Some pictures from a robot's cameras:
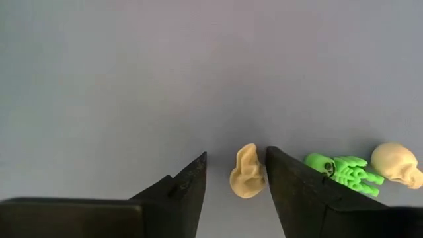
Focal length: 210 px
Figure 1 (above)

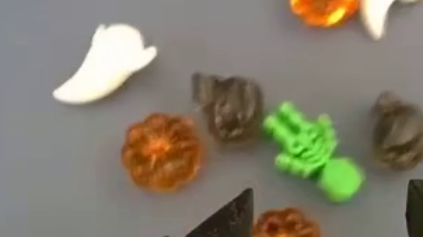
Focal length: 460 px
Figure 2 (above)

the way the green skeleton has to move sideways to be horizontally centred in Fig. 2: left.
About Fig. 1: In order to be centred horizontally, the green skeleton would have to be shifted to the left.
